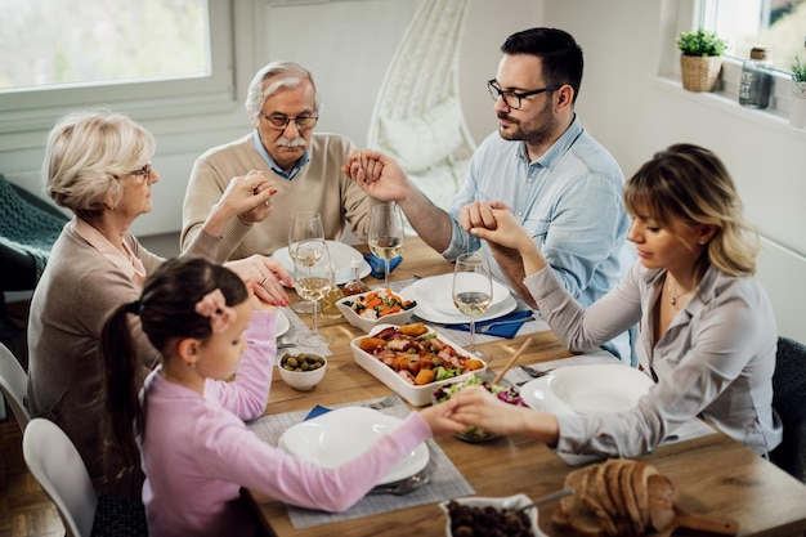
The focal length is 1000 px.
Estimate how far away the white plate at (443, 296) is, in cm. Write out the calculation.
Edge pixels: (416, 300), (502, 284)
Actual span ≈ 23.3 cm
Apparent span = sqrt((502 - 416)^2 + (300 - 284)^2) = 87 px
Distance from the camera = focal length * actual span / apparent span = 1000 * 23.3 / 87 = 267.8 cm
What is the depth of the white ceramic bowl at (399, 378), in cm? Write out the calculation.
Edge pixels: (350, 344), (486, 371)
Actual span ≈ 29.9 cm
Apparent span = sqrt((486 - 350)^2 + (371 - 344)^2) = 139 px
Distance from the camera = focal length * actual span / apparent span = 1000 * 29.9 / 139 = 215.1 cm
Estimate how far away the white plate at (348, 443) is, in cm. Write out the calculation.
Edge pixels: (294, 424), (425, 467)
Actual span ≈ 26.5 cm
Apparent span = sqrt((425 - 294)^2 + (467 - 424)^2) = 138 px
Distance from the camera = focal length * actual span / apparent span = 1000 * 26.5 / 138 = 192.0 cm
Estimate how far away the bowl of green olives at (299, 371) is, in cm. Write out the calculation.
Edge pixels: (277, 367), (326, 367)
Actual span ≈ 10.6 cm
Apparent span = 326 - 277 = 49 px
Distance from the camera = focal length * actual span / apparent span = 1000 * 10.6 / 49 = 216.3 cm
